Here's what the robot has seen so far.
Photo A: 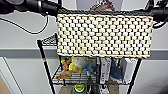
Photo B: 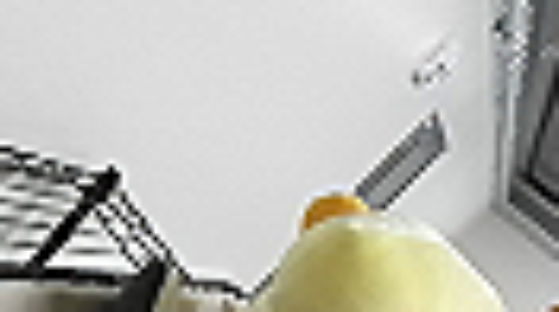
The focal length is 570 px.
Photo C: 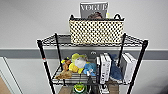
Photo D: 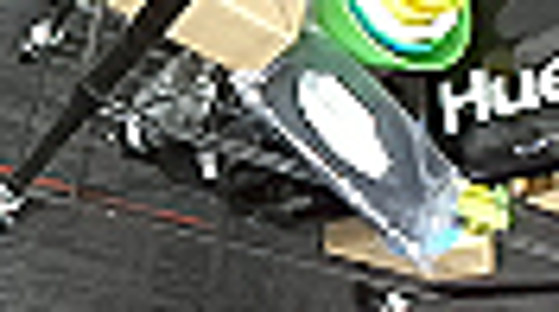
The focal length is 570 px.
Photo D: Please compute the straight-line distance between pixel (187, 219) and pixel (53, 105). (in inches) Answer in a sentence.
A straight line from pixel (187, 219) to pixel (53, 105) would be 14.3 inches long.
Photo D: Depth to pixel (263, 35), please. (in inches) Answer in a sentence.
Looking through the camera, pixel (263, 35) is about 21.5 inches away.
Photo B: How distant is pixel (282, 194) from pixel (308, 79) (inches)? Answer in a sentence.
Measured in 3D, the distance from pixel (308, 79) to pixel (282, 194) is 17.2 inches.
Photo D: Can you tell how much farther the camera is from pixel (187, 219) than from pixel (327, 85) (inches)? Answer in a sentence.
The distance from the camera to pixel (187, 219) exceeds that to pixel (327, 85) by 21.4 inches.
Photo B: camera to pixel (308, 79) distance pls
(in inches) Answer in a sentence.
Seen from the camera, pixel (308, 79) lies at a depth of 44.0 inches.
